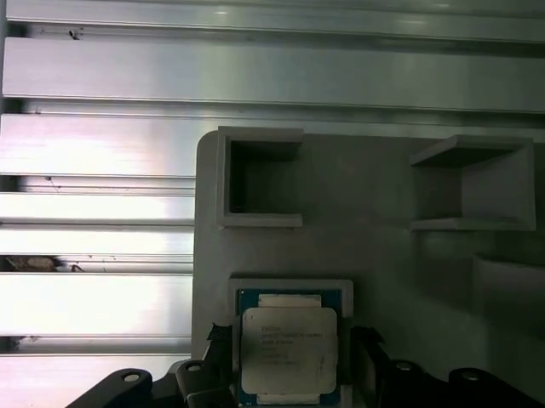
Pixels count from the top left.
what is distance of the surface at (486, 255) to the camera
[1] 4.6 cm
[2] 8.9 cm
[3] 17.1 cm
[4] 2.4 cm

3

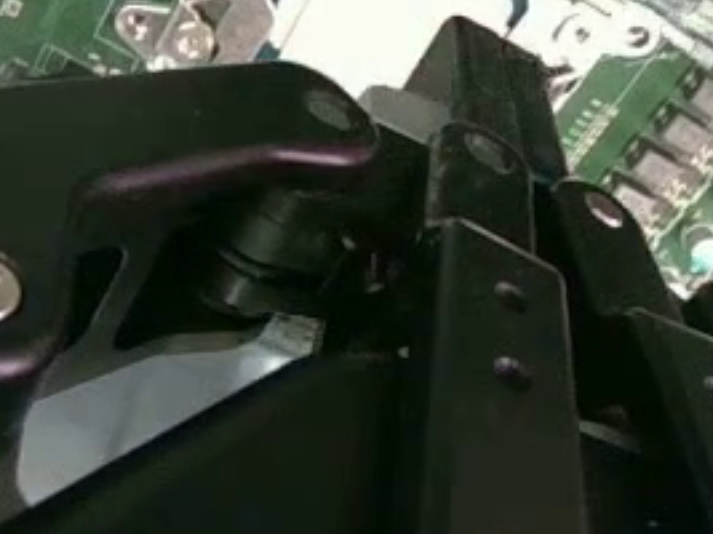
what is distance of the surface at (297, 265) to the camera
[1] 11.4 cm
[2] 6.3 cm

1

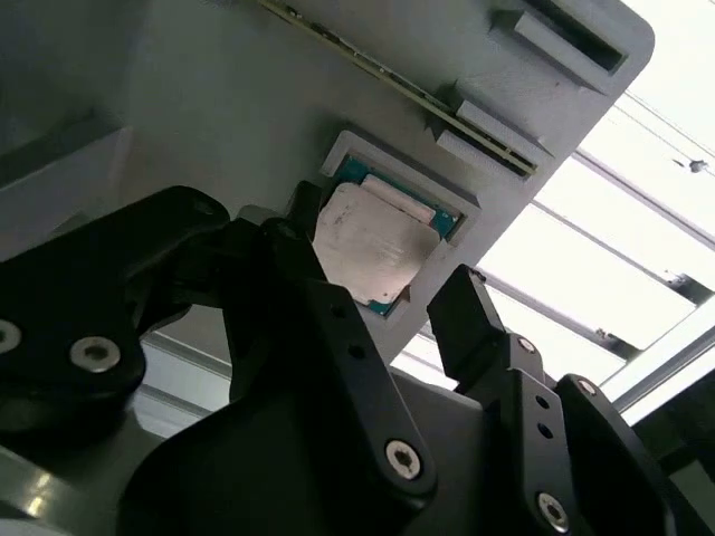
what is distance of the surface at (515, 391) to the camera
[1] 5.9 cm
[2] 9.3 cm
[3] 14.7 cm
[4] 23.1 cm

2

